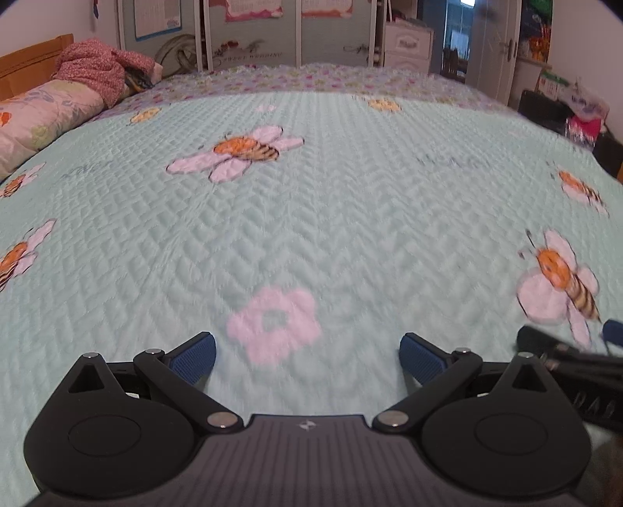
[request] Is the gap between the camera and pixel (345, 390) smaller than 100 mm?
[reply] no
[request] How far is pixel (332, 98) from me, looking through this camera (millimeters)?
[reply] roughly 443 mm
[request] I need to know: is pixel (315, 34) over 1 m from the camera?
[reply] yes
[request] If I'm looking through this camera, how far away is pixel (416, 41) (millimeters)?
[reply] roughly 1571 mm
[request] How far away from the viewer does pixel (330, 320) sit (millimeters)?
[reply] roughly 158 mm
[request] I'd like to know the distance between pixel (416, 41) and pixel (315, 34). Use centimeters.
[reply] roughly 75 cm
